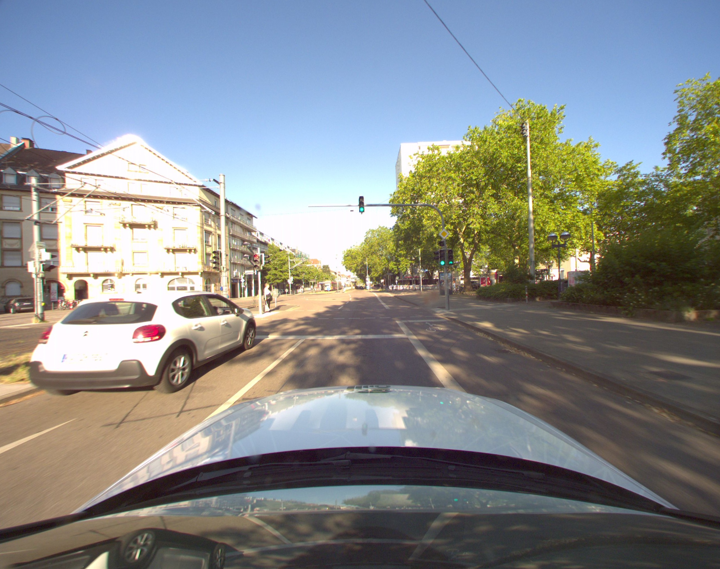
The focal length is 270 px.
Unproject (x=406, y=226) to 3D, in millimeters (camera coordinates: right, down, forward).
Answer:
(4904, -6472, 31548)

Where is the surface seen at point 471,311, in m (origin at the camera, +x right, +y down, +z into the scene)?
(5.03, 1.35, 12.73)

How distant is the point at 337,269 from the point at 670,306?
1964 inches

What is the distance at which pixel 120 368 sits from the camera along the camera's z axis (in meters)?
3.46

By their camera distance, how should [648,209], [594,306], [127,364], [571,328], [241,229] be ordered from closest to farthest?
1. [127,364]
2. [571,328]
3. [594,306]
4. [648,209]
5. [241,229]

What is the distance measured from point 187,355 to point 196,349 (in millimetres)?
232

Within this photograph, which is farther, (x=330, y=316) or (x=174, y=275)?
(x=174, y=275)

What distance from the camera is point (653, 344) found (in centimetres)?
541

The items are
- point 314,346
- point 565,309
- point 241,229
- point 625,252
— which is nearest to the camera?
point 314,346

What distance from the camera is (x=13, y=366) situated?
5.12 meters

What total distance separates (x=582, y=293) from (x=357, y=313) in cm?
988

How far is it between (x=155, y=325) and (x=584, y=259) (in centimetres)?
1278

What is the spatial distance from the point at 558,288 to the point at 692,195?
32909mm

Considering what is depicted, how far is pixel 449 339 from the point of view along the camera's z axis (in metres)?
7.33

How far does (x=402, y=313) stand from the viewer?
14.0 m

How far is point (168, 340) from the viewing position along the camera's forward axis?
150 inches

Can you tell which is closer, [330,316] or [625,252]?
[625,252]

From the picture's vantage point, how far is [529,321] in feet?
29.0

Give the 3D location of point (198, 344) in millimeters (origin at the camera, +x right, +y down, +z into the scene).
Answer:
(-2762, 1012, 4456)

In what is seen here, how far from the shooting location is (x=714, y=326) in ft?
21.7

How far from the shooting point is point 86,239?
123 ft

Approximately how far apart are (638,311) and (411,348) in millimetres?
7577

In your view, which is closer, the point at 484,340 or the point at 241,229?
the point at 484,340
